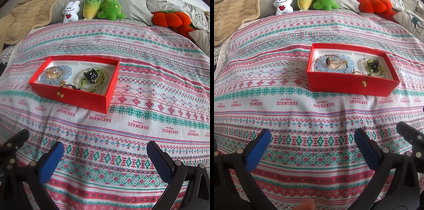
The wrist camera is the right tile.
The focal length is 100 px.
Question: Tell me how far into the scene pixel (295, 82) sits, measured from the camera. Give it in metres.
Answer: roughly 0.196 m

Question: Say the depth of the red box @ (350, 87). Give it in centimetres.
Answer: roughly 17.6 cm

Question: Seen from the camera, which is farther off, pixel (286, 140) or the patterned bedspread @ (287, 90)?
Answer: the patterned bedspread @ (287, 90)

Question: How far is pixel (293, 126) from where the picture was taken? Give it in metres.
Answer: roughly 0.165 m

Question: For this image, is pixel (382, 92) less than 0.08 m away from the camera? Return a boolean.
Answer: false

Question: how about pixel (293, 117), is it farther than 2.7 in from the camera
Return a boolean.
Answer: true

